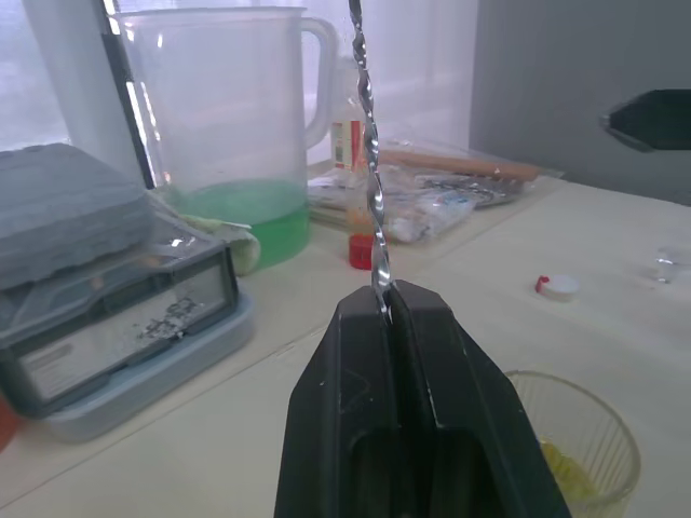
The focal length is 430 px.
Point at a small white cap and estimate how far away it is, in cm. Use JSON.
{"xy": [559, 288], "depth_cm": 39.6}
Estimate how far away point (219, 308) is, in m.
0.340
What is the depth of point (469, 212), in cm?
52.9
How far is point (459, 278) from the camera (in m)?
0.432
